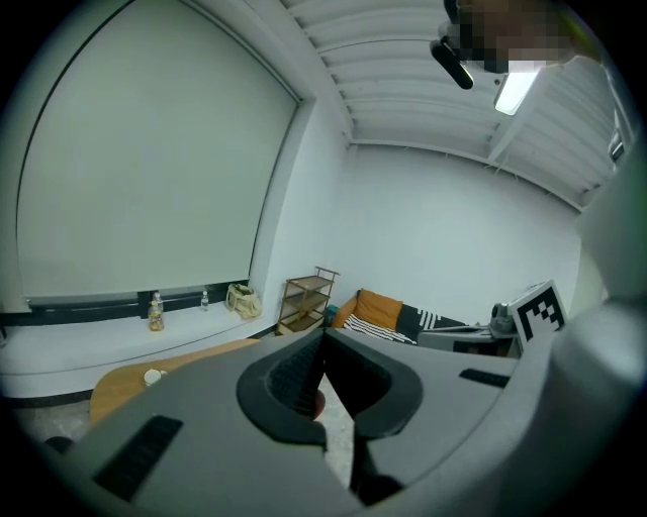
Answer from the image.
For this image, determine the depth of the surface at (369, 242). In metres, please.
2.052 m.

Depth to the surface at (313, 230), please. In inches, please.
74.3 in.

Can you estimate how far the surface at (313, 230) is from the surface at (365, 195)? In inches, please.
37.1 in.

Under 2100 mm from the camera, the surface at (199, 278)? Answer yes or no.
Yes.

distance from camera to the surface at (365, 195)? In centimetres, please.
208.8 cm.

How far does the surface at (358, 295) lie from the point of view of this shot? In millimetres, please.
2028 mm.

